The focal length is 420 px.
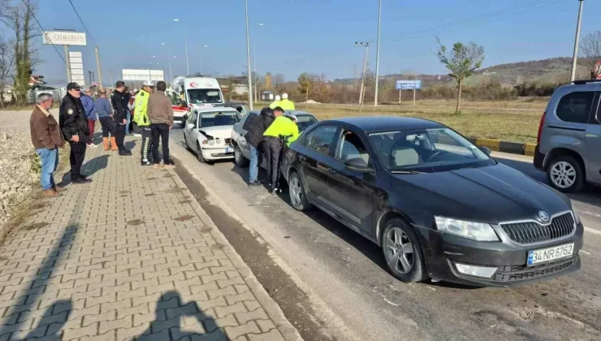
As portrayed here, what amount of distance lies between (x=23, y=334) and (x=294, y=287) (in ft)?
7.21

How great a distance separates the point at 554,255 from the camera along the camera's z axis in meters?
3.49

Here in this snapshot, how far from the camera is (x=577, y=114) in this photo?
7.07 meters

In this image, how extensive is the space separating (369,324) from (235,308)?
43.4 inches

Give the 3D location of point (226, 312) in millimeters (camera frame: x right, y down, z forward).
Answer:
(-601, 1152, 3359)

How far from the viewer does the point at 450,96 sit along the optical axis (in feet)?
217

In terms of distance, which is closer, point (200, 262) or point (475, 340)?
point (475, 340)

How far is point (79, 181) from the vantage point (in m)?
8.20

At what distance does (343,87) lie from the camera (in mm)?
78500

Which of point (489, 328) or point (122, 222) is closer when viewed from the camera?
point (489, 328)

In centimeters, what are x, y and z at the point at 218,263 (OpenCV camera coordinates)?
(-85, 97, 433)

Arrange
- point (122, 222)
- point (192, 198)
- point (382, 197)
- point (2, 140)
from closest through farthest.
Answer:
1. point (382, 197)
2. point (122, 222)
3. point (192, 198)
4. point (2, 140)

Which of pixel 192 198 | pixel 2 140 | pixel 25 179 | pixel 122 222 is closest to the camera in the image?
pixel 122 222

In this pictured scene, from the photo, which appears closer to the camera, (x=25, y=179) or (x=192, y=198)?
(x=192, y=198)

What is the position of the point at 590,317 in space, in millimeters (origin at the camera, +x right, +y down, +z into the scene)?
(2346, 1194, 3367)

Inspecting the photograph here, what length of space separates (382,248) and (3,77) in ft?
180

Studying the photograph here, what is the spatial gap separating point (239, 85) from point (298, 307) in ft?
232

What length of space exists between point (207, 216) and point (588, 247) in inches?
191

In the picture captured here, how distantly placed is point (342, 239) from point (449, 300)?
1787 mm

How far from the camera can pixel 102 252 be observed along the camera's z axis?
4672mm

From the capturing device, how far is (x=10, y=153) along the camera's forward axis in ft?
40.4

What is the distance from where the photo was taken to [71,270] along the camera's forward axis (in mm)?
4191

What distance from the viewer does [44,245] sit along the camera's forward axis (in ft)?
16.1
